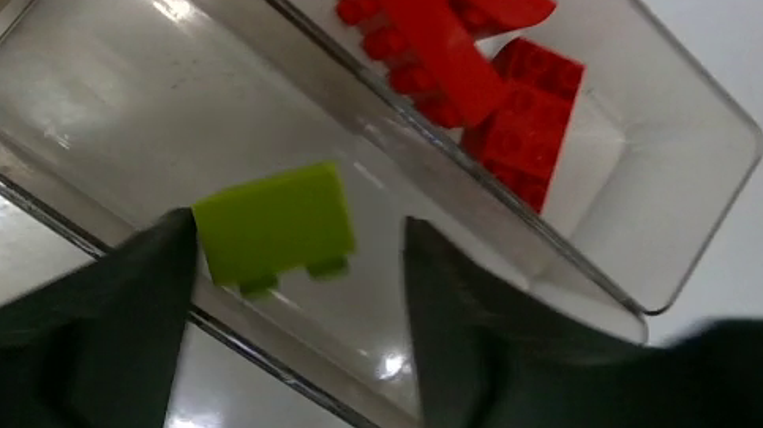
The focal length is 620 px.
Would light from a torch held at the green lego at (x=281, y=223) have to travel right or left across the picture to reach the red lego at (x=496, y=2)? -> right
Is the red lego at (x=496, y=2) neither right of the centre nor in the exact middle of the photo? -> no
